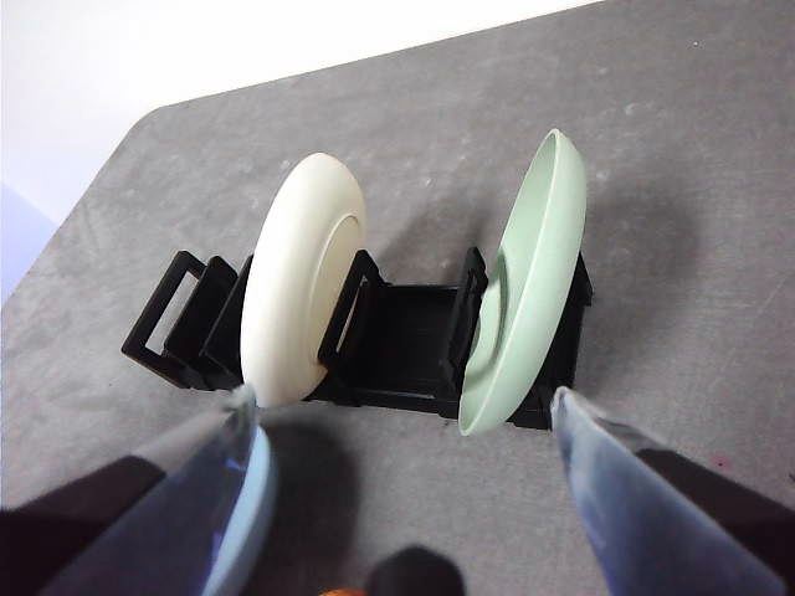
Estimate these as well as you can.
**Question:** How much lateral travel brings the tool tip in line with the pale green plate seen at (528, 286)? Give it in cm.
**Answer:** 5.8 centimeters right

**Question:** Robot self-check: advance 9 centimeters in gripper direction; still short of the pale green plate seen at (528, 286)? (Y/N)
**Answer:** Y

**Question:** Euclidean distance, fingertips → the rack seen at (398, 328)? Give it in cm.
**Answer:** approx. 36.3 centimeters

**Question:** How far is the cream-white plate seen at (301, 292) from where the fingertips are? Give it in cm.
**Answer:** approx. 23.6 centimeters

